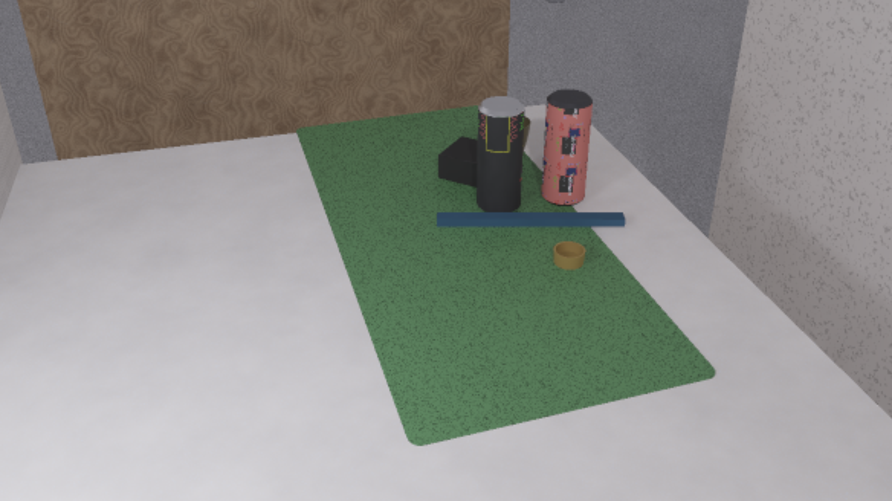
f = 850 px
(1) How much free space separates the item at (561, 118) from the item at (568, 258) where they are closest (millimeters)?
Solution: 99
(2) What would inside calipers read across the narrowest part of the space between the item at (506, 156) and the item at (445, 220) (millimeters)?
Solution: 7
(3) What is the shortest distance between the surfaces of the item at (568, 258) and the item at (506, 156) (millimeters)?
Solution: 96
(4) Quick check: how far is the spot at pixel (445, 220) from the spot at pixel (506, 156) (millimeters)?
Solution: 102
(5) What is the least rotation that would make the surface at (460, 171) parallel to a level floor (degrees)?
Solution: 90
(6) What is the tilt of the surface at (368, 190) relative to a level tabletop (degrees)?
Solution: 0
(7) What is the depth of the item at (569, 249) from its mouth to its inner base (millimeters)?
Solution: 11
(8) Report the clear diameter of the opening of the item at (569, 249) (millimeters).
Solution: 30
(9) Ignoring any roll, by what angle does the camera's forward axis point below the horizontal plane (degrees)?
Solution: 33
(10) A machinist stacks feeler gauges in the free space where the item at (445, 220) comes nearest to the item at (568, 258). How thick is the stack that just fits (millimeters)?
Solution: 55
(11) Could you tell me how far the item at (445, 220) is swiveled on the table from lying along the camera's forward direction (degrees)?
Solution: 89
